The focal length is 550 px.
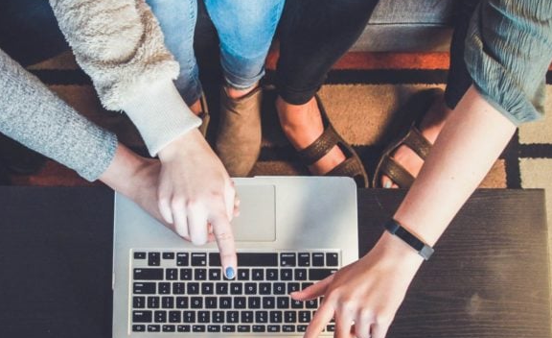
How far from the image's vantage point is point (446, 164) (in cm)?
75

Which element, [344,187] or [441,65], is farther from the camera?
[441,65]

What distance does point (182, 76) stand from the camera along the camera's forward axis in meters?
1.02

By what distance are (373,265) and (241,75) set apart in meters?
0.51

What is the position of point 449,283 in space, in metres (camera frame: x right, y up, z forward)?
(0.24, -0.16, 0.78)

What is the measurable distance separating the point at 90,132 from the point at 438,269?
51 cm

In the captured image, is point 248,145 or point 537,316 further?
point 248,145

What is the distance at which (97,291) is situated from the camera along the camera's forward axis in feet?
2.43

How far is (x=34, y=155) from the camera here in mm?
1237

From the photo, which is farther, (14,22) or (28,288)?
(14,22)

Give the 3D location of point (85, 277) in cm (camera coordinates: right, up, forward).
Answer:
(-26, -15, 74)

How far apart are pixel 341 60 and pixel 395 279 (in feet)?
2.60

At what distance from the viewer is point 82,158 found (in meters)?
0.74

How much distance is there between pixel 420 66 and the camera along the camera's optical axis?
1.41 meters

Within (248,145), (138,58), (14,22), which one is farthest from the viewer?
(248,145)

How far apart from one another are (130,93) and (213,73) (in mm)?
622

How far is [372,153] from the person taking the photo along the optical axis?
4.50 feet

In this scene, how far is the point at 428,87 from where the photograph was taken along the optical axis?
1405 mm

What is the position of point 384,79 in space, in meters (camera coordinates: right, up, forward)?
(0.27, 0.22, 1.40)

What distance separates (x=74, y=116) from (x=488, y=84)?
0.56 m

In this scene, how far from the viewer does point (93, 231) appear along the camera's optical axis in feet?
2.46

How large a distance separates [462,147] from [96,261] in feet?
1.70

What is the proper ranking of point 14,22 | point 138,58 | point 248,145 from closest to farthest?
point 138,58, point 14,22, point 248,145
